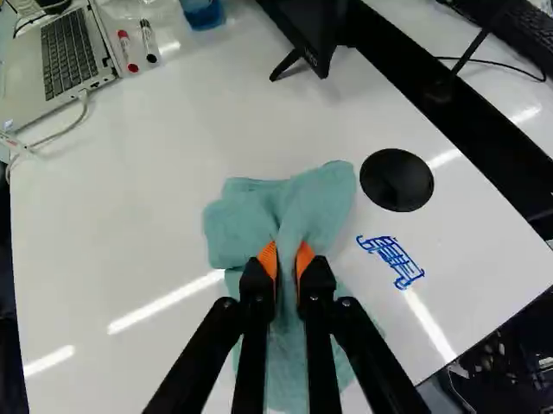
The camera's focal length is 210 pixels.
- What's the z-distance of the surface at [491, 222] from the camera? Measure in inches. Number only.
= 9.1
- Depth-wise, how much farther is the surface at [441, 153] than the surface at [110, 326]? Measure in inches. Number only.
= 1.7
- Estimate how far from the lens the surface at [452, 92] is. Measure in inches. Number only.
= 11.9
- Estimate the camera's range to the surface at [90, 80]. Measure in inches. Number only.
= 13.4
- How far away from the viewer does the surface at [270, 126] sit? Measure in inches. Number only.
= 11.8
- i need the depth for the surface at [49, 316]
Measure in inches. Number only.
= 9.0
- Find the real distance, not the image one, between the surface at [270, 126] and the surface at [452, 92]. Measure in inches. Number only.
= 10.8
